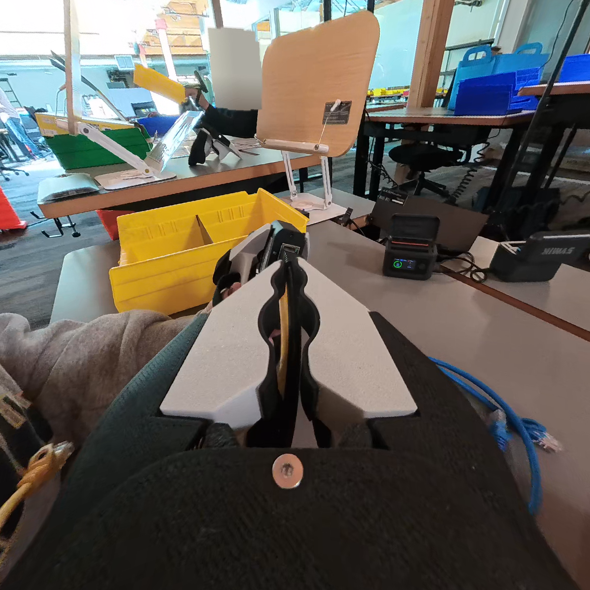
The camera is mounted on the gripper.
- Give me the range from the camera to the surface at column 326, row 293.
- 10.6 cm
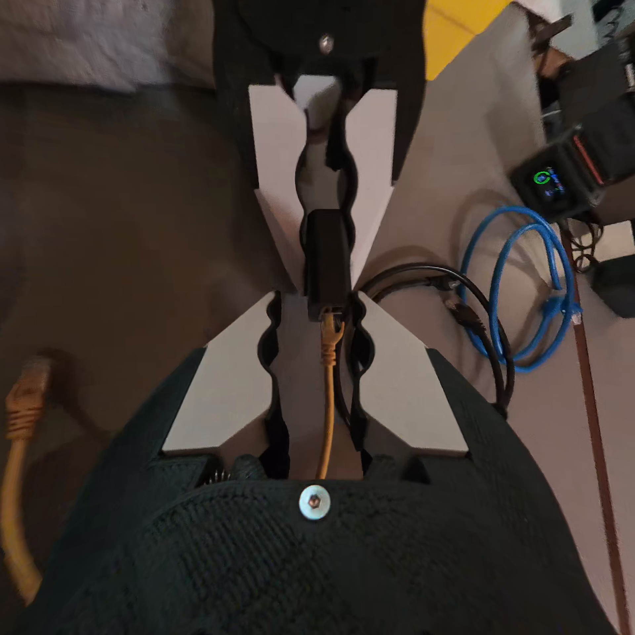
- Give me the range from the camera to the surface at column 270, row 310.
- 11.9 cm
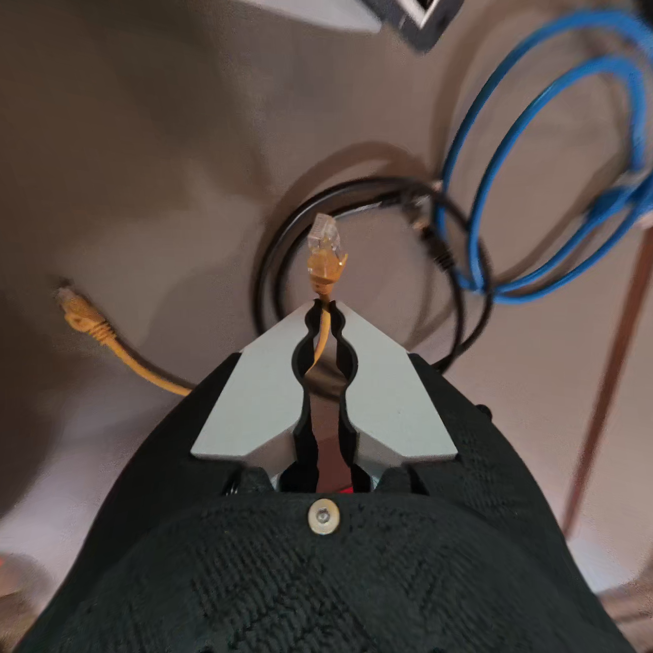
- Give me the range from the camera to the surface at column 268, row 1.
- 9.0 cm
